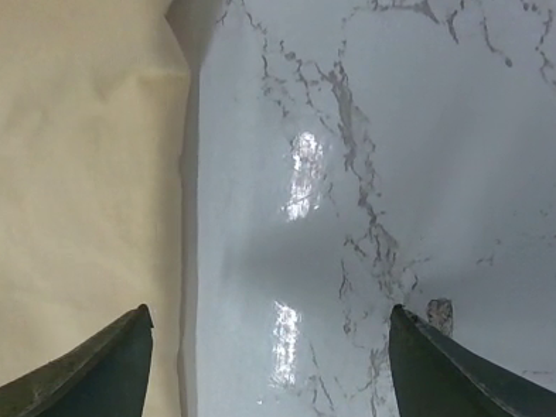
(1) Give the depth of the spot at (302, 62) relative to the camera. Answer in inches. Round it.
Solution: 6 in
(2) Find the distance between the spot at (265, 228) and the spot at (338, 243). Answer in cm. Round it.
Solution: 2 cm
